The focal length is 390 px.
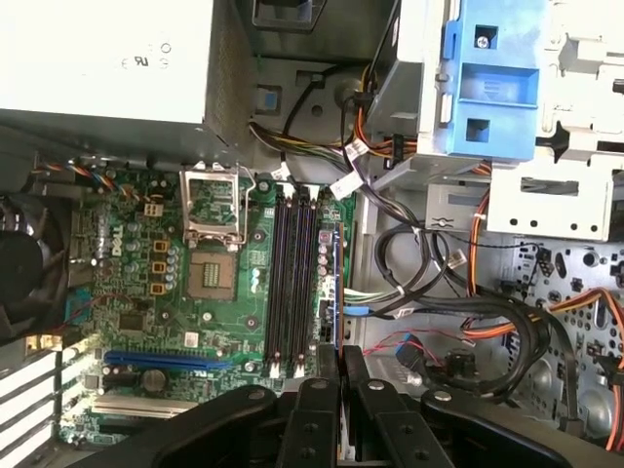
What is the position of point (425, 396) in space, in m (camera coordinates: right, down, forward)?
(0.032, 0.045, 0.109)

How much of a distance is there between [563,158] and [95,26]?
23.9cm

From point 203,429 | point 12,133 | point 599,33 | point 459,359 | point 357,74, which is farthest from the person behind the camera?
point 357,74

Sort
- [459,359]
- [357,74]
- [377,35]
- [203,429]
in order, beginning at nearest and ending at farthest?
1. [203,429]
2. [377,35]
3. [459,359]
4. [357,74]

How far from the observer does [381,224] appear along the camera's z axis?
348 millimetres

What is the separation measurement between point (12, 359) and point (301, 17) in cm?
30.8

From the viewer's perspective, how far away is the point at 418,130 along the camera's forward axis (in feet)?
0.604

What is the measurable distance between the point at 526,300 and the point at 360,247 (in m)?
0.148

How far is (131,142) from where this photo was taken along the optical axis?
0.255 metres

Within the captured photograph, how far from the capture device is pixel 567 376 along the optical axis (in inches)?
8.49

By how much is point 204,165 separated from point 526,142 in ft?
0.741

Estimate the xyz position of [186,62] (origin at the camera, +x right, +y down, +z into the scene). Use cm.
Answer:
(-6.2, -8.6, 18.8)

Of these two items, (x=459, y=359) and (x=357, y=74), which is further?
(x=357, y=74)

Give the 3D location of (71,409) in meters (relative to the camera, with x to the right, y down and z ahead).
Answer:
(-0.213, 0.151, 0.338)

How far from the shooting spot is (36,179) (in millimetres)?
273

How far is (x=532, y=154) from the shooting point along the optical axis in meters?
0.178

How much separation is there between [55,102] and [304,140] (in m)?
0.190

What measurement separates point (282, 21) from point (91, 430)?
0.363 metres

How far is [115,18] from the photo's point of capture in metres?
0.187

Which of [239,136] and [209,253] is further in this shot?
[209,253]

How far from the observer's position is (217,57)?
8.08 inches

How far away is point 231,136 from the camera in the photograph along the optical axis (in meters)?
0.251

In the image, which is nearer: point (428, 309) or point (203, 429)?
point (203, 429)
